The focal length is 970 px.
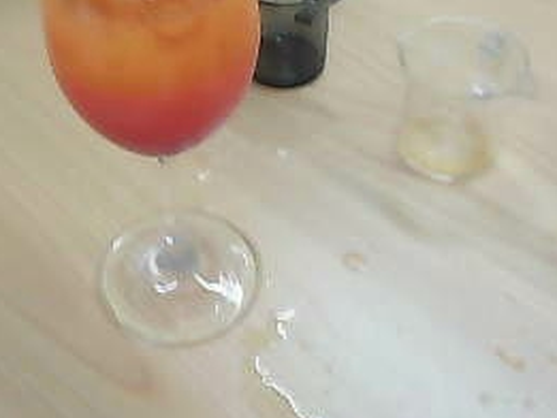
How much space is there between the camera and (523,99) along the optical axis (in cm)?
53.5

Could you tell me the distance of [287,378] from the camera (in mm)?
424

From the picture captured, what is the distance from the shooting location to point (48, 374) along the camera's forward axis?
42.3 centimetres

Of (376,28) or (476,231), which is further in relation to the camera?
(376,28)

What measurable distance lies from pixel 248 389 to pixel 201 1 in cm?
18.5

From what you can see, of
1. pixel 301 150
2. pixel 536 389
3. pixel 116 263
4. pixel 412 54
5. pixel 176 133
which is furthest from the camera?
pixel 412 54

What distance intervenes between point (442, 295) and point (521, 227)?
0.193ft

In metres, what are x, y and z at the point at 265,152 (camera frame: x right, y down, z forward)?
(-0.007, -0.030, 0.510)

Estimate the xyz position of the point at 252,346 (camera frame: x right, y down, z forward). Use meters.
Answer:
(-0.012, 0.060, 0.434)

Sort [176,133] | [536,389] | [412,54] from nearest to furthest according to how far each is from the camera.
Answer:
[176,133] < [536,389] < [412,54]

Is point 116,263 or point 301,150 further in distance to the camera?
point 301,150

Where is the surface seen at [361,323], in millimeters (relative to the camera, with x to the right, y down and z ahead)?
(37, 51, 443)

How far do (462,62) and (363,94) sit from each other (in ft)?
0.203

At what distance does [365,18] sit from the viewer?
0.582 m

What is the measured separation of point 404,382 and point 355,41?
224mm

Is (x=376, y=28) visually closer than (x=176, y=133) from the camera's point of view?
No

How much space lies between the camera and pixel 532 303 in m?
0.452

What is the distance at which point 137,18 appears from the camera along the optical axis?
29.7cm

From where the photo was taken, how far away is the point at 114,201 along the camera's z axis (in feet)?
1.596

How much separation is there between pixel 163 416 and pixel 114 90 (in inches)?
6.27

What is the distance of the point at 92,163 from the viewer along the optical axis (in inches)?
19.83

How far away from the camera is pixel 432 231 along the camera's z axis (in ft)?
1.566

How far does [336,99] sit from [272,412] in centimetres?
19.3
